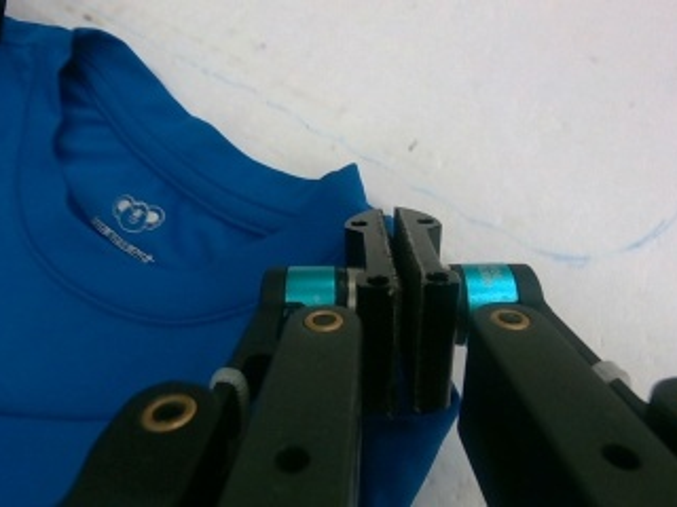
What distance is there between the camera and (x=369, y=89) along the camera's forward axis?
16.2 cm

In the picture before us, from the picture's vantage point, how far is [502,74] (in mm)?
160

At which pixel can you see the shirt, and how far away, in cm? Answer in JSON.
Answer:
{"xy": [53, 294], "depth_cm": 13.0}

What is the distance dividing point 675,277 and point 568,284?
0.028 metres

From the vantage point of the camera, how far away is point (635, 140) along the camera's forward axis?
0.468 feet

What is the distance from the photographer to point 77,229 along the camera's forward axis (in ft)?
0.455

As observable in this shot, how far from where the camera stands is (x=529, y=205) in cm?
13.5

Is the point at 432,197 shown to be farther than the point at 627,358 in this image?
Yes

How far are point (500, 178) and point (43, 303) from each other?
0.138m

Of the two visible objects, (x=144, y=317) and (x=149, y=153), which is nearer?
(x=144, y=317)

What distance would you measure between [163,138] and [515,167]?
0.373 ft

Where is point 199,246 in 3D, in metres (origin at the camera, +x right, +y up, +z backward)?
(-0.040, 0.002, -0.133)

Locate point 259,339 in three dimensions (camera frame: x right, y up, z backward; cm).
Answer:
(-1.3, -1.4, -7.5)

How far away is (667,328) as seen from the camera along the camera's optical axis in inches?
4.52

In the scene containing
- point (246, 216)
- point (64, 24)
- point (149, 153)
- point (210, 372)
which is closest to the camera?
point (210, 372)

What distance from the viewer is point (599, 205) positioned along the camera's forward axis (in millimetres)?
133

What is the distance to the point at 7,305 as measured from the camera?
0.131 metres

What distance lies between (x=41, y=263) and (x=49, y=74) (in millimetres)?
74
